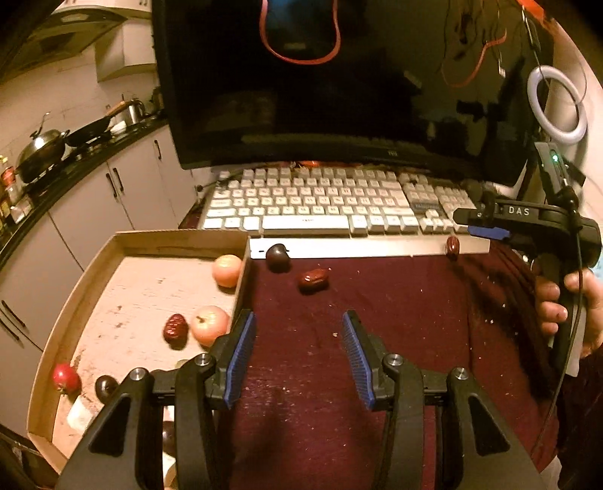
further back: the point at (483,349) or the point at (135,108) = point at (135,108)
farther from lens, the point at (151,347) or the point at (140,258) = point at (140,258)
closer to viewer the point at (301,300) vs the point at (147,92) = point at (301,300)
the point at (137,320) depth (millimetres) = 187
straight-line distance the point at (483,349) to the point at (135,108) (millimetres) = 2016
